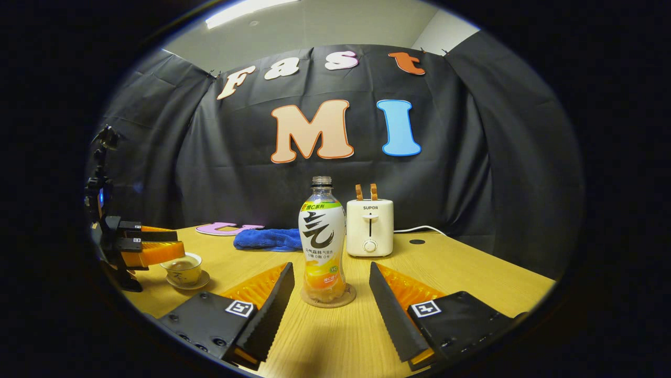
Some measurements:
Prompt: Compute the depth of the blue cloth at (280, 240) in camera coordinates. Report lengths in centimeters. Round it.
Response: 48 cm

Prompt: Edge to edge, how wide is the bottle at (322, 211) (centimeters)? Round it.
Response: 6 cm

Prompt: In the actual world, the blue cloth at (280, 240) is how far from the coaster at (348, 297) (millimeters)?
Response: 312 mm

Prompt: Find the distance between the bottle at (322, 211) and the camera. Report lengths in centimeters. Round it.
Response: 20 cm

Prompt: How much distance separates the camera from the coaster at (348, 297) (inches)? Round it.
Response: 9 in

